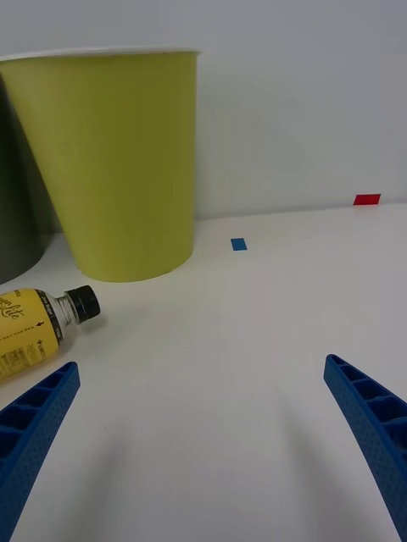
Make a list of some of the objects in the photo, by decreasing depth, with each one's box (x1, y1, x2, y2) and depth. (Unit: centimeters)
- red tape piece: [353, 194, 381, 206], 56.4 cm
- blue tape square: [231, 238, 247, 251], 46.1 cm
- yellow-green bucket: [0, 49, 197, 282], 30.0 cm
- yellow bottle: [0, 285, 100, 380], 25.6 cm

